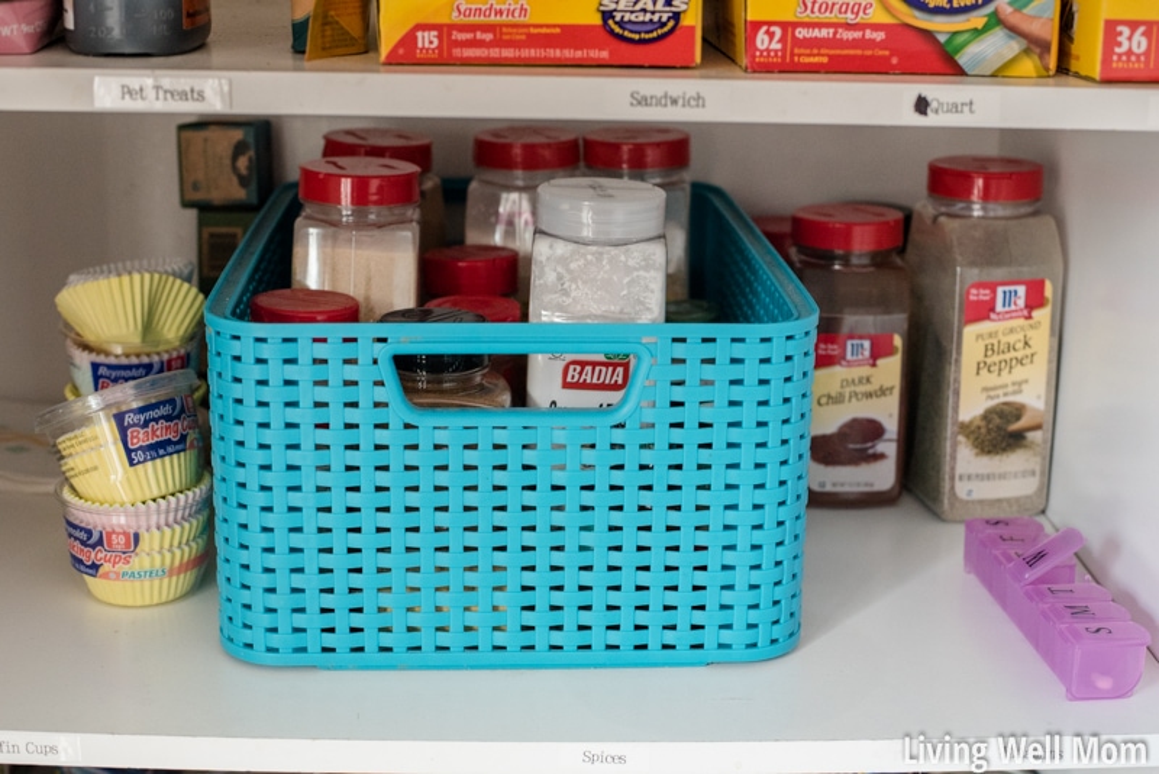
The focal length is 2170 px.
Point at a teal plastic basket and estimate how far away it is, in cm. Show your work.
Location: (515, 480)
Edge pixels: (215, 493), (806, 467)
Apparent size = √((806 - 215)² + (493 - 467)²) = 592 px
Physical size ≈ 27.9 cm
Depth = focal length × physical size / apparent size = 2170 × 27.9 / 592 = 102.3 cm
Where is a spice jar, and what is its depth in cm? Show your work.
Location: (984, 336)
Edge pixels: (981, 513), (987, 157)
Apparent size = √((987 - 981)² + (513 - 157)²) = 356 px
Physical size ≈ 19.5 cm
Depth = focal length × physical size / apparent size = 2170 × 19.5 / 356 = 118.9 cm
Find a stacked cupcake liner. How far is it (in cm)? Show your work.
Location: (132, 432)
Edge pixels: (126, 264), (138, 606)
Apparent size = √((138 - 126)² + (606 - 264)²) = 342 px
Physical size ≈ 17.2 cm
Depth = focal length × physical size / apparent size = 2170 × 17.2 / 342 = 109.1 cm
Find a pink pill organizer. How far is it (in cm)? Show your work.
Location: (1058, 606)
Edge pixels: (980, 519), (1133, 689)
Apparent size = √((1133 - 980)² + (689 - 519)²) = 229 px
Physical size ≈ 11.3 cm
Depth = focal length × physical size / apparent size = 2170 × 11.3 / 229 = 107.1 cm
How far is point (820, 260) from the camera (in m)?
1.211
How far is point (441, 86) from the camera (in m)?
0.985
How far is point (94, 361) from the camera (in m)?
1.139
